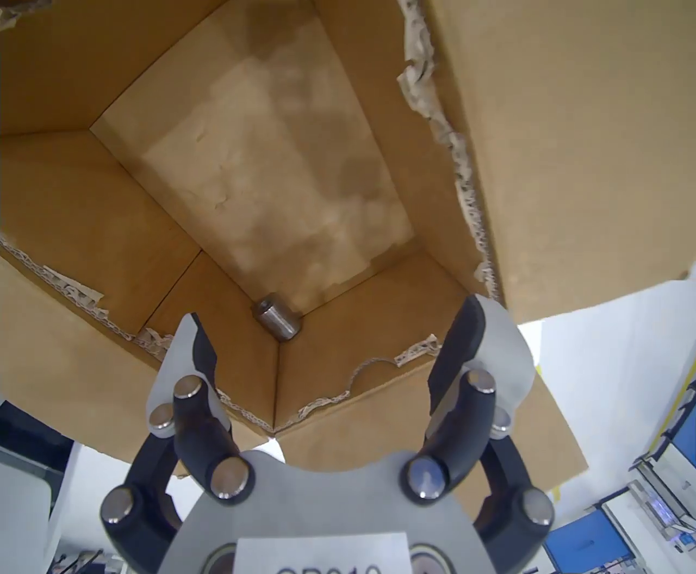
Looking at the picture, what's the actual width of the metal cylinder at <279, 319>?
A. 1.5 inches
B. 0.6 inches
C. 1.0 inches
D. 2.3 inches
A
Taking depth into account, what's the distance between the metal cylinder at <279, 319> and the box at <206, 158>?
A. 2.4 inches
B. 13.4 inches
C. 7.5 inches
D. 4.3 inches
C
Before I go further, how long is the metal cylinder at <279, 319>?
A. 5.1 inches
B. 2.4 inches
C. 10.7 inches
B
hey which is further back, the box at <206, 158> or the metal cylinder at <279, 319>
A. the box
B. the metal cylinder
B
